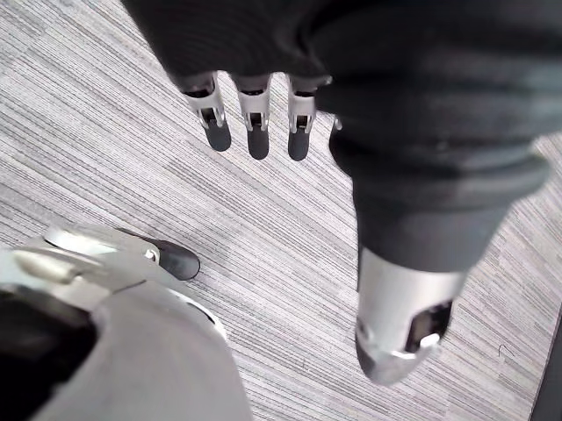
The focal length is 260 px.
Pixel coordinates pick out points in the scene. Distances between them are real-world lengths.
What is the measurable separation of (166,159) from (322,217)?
392mm

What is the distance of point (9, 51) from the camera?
0.501m

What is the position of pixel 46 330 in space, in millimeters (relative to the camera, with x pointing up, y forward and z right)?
(-51, 120, -110)

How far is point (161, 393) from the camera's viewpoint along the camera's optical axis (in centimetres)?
13.5

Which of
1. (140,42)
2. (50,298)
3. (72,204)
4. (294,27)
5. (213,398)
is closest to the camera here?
(294,27)

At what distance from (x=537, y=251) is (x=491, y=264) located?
0.855ft

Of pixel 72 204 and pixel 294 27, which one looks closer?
pixel 294 27

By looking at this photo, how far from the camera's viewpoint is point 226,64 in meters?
0.084

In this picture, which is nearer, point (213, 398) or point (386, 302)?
point (386, 302)

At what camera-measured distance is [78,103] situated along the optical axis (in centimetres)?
53.4

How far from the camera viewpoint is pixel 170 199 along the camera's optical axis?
576 millimetres

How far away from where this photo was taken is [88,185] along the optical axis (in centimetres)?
53.2

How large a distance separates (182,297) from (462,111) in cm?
23.5

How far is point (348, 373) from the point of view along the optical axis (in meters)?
0.660

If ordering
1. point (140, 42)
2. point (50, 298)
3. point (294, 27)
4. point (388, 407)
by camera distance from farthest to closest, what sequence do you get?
point (388, 407)
point (140, 42)
point (50, 298)
point (294, 27)

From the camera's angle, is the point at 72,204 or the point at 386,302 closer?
the point at 386,302

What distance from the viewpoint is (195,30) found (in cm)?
7.2

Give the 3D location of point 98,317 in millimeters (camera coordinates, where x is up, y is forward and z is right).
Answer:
(-54, 144, -103)

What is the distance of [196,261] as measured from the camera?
566 mm

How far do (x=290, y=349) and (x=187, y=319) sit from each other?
49.3 centimetres

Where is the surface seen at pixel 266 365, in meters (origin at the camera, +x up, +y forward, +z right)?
(-0.332, 0.598, -0.050)

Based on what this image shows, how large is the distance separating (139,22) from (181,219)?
54.3cm

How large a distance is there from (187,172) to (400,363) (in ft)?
1.932
